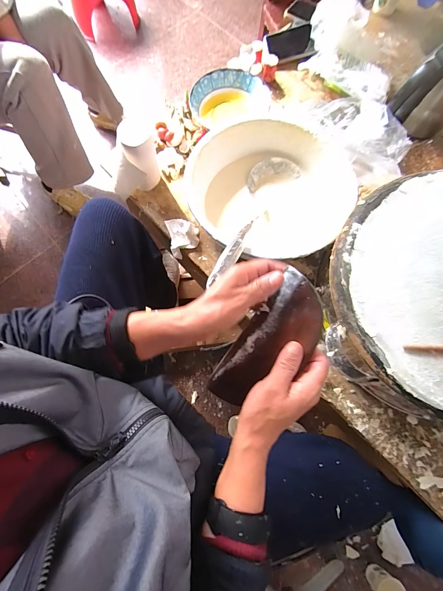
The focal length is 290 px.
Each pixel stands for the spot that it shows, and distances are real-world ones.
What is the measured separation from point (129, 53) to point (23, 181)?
2.503 ft

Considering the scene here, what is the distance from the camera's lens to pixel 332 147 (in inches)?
22.54

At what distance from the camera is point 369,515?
45.0 centimetres

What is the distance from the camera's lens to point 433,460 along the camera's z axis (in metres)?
0.493

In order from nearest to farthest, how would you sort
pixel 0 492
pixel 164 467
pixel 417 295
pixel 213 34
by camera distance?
pixel 0 492 → pixel 164 467 → pixel 417 295 → pixel 213 34

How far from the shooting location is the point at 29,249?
105.6 centimetres

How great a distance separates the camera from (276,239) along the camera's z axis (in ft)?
2.089

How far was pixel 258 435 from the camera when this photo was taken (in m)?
0.292

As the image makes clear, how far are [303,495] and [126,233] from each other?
1.639 feet

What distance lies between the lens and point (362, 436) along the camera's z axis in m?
0.503

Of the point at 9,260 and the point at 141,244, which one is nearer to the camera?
the point at 141,244

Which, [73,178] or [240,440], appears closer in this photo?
[240,440]

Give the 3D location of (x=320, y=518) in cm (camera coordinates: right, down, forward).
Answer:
(14.3, 32.9, 43.4)

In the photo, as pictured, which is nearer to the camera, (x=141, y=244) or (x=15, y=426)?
(x=15, y=426)

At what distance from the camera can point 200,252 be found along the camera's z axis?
1.923 feet

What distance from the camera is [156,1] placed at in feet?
4.994

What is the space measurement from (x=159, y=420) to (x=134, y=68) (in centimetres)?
162.6

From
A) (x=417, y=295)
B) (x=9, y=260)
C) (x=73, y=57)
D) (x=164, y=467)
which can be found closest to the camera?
(x=164, y=467)

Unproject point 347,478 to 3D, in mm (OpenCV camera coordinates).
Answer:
(197, 290, 471)

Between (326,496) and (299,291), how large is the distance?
0.342 meters

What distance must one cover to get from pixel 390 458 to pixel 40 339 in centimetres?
54.9

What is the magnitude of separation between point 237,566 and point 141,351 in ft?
0.696

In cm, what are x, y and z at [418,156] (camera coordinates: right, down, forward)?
(40.9, -29.0, 66.0)
